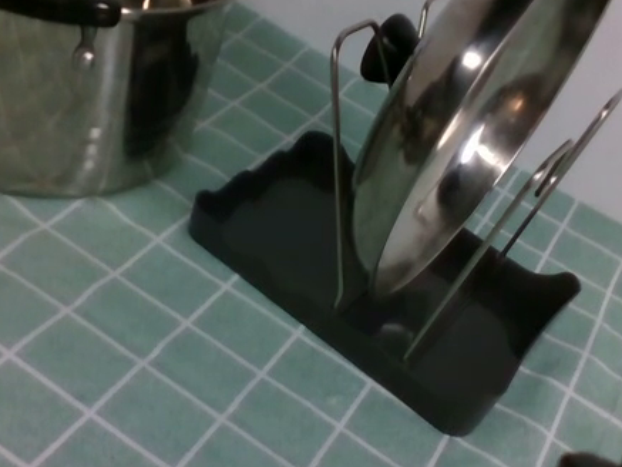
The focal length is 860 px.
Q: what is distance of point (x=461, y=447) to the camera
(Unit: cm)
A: around 44.9 centimeters
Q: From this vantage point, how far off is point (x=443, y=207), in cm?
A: around 51.4 centimeters
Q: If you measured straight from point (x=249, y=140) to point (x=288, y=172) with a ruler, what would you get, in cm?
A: around 4.0 centimeters
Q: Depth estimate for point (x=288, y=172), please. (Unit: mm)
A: around 581 millimeters
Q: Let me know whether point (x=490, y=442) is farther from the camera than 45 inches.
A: no
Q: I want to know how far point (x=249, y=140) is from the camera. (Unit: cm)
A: around 59.8 centimeters
